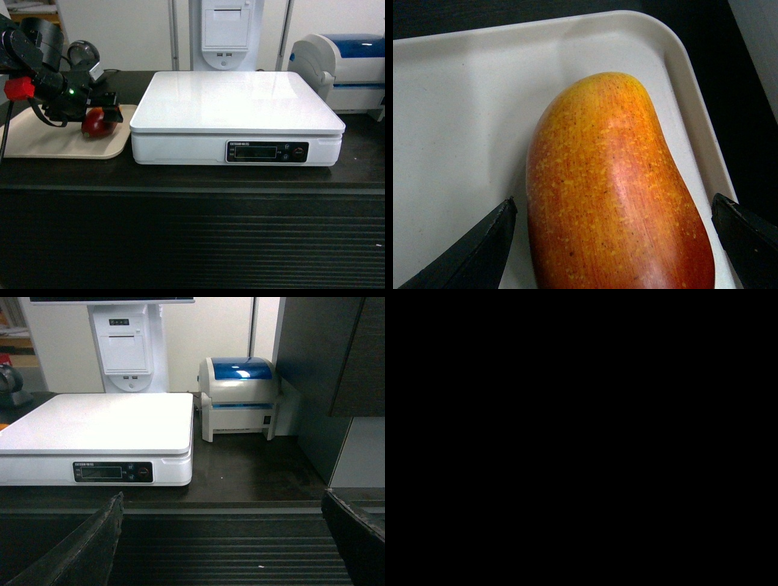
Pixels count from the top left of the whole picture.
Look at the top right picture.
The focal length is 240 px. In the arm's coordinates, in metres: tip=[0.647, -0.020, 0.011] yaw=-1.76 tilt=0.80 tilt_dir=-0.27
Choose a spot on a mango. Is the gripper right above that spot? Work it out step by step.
Mango: pixel (615, 193)
Spot straight below the gripper: (612, 204)
Error right in the picture ≈ -0.003 m
Error up in the picture ≈ 0.001 m
Picture right, in the arm's axes = (cos(yaw), sin(yaw)) = (cos(-1.76), sin(-1.76)) = (-0.188, -0.982)
Picture up, in the arm's axes = (-sin(yaw), cos(yaw)) = (0.982, -0.188)
Move = error right × picture right + error up × picture up = -0.003 × (-0.188, -0.982) + 0.001 × (0.982, -0.188) = (0.002, 0.003) m
New position = tip + move = (0.647, -0.020) + (0.002, 0.003) = (0.649, -0.017) m
Length of the move = √(0.002² + 0.003²) = 0.004 m
Lined up (within 0.02 m)? 0.004 < 0.02, so yes
